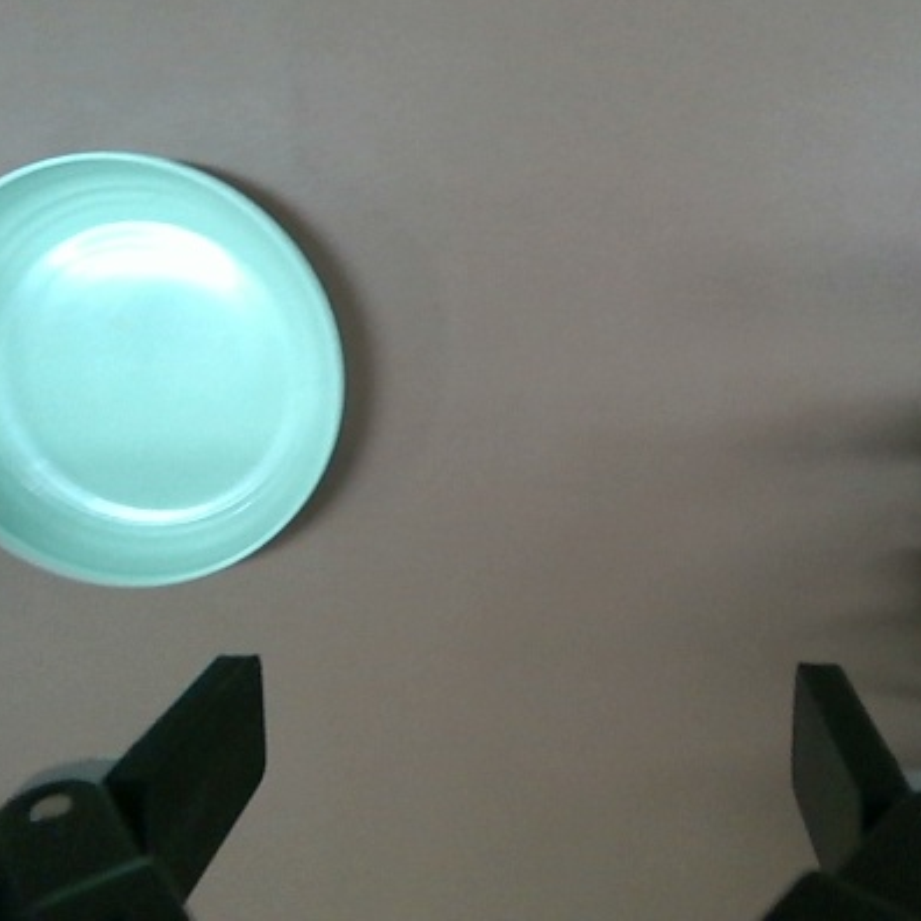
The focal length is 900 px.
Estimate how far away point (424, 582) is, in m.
0.45
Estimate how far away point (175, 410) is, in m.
0.43
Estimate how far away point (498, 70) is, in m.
0.41
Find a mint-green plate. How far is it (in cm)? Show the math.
Pixel: (122, 375)
Edge pixels: (119, 154), (119, 584)
Size in the image = 584 - 154 = 430 px
Real size ≈ 19.8 cm
Distance from the camera = focal length * real size / size in the image = 900 * 19.8 / 430 = 41.4 cm
